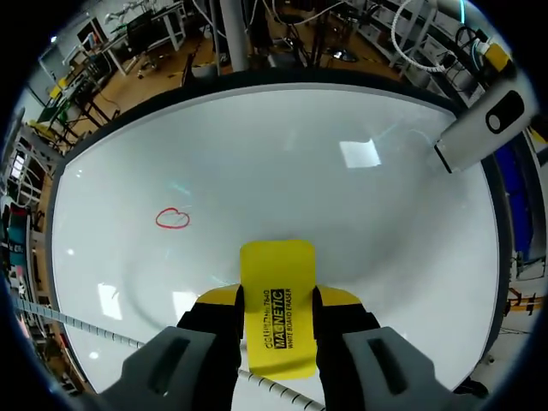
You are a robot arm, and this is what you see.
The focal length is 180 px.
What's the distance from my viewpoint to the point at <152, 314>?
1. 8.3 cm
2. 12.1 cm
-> 2
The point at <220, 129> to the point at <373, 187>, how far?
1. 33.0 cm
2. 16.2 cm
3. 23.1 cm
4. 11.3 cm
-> 2
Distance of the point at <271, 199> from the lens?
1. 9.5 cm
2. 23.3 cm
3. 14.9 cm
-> 3
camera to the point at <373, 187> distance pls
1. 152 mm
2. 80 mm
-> 1
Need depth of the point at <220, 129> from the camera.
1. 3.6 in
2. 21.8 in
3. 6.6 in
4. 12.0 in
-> 3
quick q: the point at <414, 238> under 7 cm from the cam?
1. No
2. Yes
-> 1
